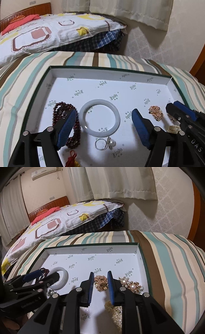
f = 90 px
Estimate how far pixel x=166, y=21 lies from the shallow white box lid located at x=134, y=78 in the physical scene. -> 26.2 inches.
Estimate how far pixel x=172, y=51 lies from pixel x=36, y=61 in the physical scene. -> 35.0 inches.
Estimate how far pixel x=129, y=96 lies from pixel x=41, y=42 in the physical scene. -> 19.4 inches.
